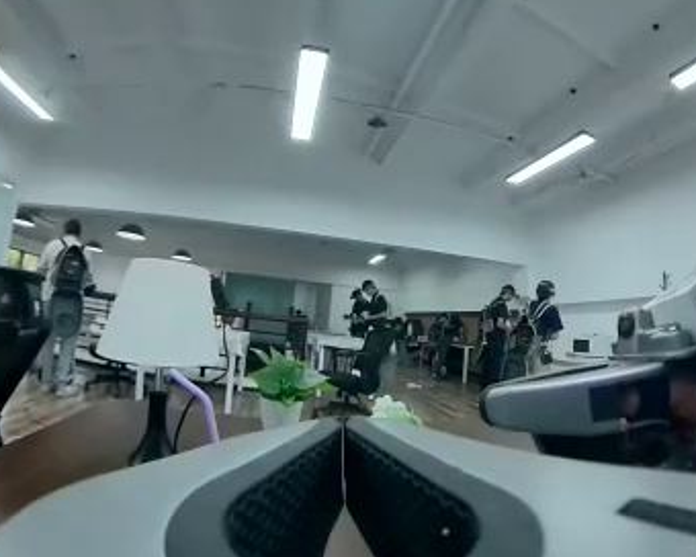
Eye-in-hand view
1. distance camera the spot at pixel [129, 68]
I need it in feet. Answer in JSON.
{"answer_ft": 9.3}
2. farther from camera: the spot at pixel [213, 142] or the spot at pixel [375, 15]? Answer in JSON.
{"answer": "spot at pixel [213, 142]"}
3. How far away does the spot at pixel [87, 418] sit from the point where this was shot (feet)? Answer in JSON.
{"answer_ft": 1.9}
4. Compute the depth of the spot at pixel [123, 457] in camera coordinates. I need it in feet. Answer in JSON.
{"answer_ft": 1.5}
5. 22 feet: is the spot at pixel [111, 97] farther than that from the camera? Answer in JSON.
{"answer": false}
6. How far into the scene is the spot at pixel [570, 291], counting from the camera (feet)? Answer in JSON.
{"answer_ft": 13.2}
